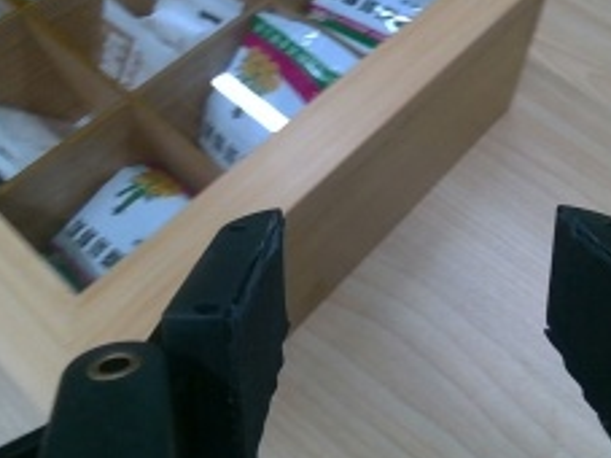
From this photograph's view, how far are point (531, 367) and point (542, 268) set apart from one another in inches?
1.78

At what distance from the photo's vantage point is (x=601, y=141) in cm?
27.6

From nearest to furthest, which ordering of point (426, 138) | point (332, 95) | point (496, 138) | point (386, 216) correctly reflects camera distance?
point (332, 95) → point (426, 138) → point (386, 216) → point (496, 138)

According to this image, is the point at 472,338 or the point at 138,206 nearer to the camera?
the point at 138,206

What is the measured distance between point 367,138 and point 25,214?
119mm

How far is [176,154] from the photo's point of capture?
0.212 metres

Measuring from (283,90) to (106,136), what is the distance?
2.55 inches

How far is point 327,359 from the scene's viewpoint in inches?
9.39

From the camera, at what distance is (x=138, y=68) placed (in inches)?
9.76

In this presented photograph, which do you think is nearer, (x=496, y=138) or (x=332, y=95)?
(x=332, y=95)

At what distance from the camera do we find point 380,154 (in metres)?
0.202

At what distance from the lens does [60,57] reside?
239 millimetres

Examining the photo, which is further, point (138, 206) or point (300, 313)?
point (300, 313)

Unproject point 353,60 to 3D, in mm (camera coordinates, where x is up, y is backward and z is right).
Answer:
(63, -215, 18)

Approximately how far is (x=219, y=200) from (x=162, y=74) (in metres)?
0.069

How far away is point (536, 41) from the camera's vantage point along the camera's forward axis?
1.022ft

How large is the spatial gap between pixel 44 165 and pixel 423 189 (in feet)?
0.503

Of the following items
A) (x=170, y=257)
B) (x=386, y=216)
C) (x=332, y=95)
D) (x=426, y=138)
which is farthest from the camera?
(x=386, y=216)

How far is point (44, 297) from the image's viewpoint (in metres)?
0.167

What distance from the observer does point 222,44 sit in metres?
0.228

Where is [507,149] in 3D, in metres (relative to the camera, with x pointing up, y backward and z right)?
(0.039, -0.279, 0.100)

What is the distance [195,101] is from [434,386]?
0.146 meters

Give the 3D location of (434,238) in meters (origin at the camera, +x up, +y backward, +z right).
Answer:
(-0.004, -0.260, 0.059)
